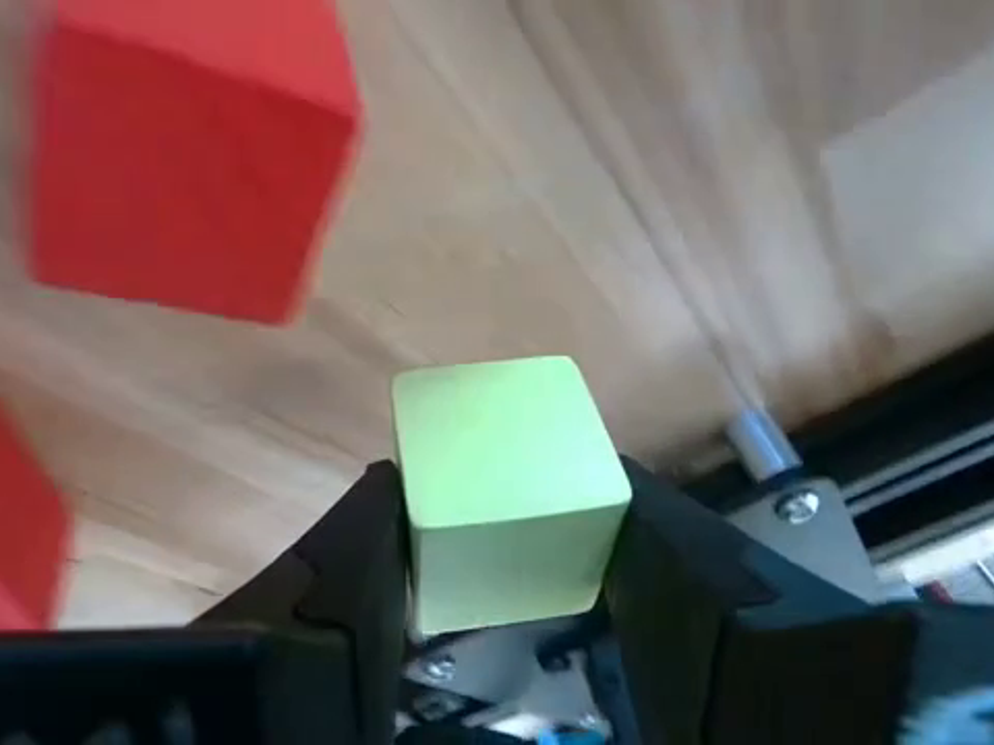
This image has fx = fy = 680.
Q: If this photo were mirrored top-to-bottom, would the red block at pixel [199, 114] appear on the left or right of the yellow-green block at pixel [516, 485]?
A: Left.
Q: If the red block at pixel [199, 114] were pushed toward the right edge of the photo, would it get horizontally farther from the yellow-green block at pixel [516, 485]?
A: No.
